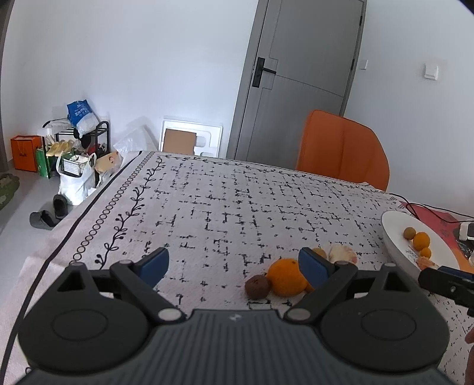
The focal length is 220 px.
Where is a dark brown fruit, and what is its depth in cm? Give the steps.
Pixel: (258, 286)
Edge pixels: (244, 289), (270, 285)
Size in the image = √((270 - 244)² + (289 - 285)²) = 26 px
Physical size ≈ 2.5 cm
Depth = focal length × physical size / size in the image = 220 × 2.5 / 26 = 21.2 cm
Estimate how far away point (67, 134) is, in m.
1.39
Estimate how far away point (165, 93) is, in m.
1.47
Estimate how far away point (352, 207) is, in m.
0.41
